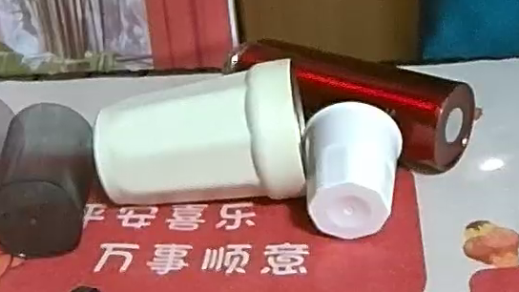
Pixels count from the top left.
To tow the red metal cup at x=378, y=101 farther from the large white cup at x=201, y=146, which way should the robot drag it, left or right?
right
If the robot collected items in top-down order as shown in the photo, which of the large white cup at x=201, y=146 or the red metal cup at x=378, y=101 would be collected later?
the large white cup
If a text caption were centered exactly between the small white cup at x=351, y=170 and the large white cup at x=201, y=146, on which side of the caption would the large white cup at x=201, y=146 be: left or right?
left
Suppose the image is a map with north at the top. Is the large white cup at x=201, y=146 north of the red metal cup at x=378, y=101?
no
